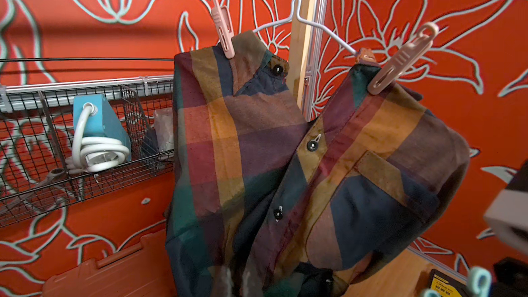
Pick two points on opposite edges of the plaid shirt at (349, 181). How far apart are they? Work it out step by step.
Actual size ≈ 29.8 cm
Edge pixels: (175, 174), (458, 186)
Apparent size = sqrt((458 - 175)^2 + (186 - 174)^2) = 283 px
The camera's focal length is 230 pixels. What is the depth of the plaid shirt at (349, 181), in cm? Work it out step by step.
Depth = focal length * actual size / apparent size = 230 * 29.8 / 283 = 24.2 cm
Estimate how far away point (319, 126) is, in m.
0.252
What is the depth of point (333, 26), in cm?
70.2
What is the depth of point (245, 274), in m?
0.089
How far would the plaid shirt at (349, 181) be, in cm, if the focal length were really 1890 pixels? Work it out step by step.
Depth = focal length * actual size / apparent size = 1890 * 29.8 / 283 = 199.0 cm
